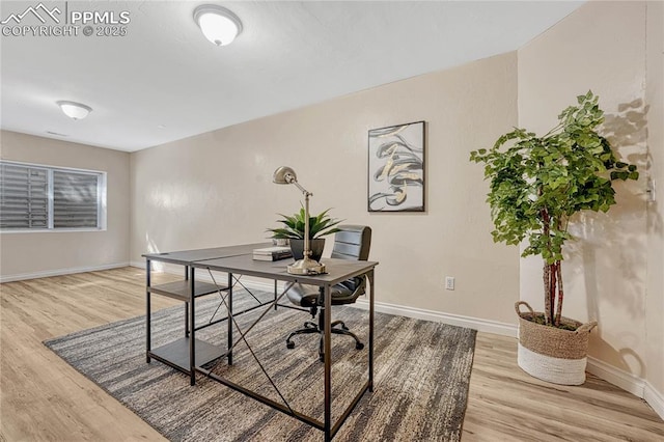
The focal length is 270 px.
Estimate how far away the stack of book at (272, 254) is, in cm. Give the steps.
Edges: (252, 257), (291, 251)
Actual size ≈ 24.9 cm
Size in pixels = sqrt((291 - 252)^2 + (257 - 251)^2) = 39 px
Depth = focal length * actual size / size in pixels = 270 * 24.9 / 39 = 172.4 cm
